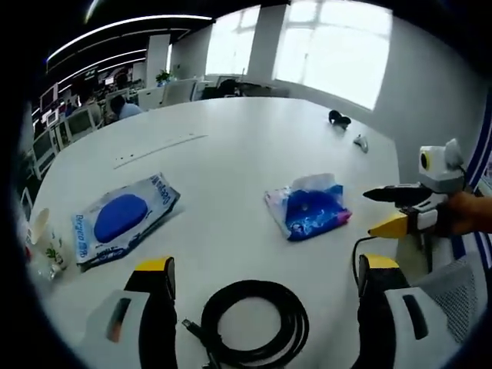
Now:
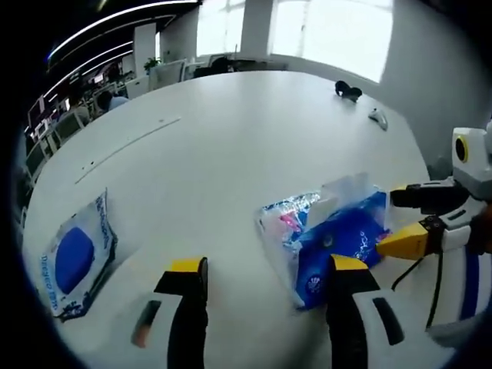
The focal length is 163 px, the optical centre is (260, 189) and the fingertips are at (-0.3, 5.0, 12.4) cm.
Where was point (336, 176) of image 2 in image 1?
[310, 174]
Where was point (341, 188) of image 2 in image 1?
[314, 179]
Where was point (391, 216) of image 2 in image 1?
[347, 200]
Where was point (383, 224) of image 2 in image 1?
[343, 205]
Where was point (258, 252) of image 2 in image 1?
[264, 212]
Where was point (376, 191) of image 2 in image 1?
[335, 184]
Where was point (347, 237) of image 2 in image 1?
[317, 207]
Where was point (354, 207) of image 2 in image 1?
[320, 191]
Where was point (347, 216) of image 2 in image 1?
[316, 195]
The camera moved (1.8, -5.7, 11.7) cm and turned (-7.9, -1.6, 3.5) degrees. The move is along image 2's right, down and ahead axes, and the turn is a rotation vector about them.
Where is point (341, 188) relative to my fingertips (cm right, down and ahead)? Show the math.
In image 1: (314, 179)
Lens distortion: small
Corrected for the turn = (314, 179) rotated by (7.9, 1.6, -3.5) degrees = (319, 152)
Shift in y = 152 - 188 = -36 px
Pixels from centre = 152 - 189 = -37 px
Depth = (focal length * move down - pixels from centre * move ahead) / shift = (163 * (-5.7) - (-37) * 11.7) / (-36) = (-929.1 - (-432.9)) / (-36) = -496.2 / (-36) = 13.8 cm
Right of the camera ≈ 7.5 cm
Down from the camera ≈ -0.1 cm
Offset = (right, down, depth) - fingertips = (7.5, -0.1, 13.8) - (-0.3, 5.0, 12.4) = (7.8, -5.1, 1.4) cm
Between the fingers? no
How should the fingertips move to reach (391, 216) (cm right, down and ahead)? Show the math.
In image 1: (347, 200)
Lens distortion: too large to triangulate
Depth ≈ 17.5 cm
Right of the camera ≈ 18.7 cm
Down from the camera ≈ 3.8 cm
Offset = (right, down, depth) - fingertips = (18.7, 3.8, 17.5) - (-0.3, 5.0, 12.4) = (19.0, -1.2, 5.1) cm
Between the fingers? no
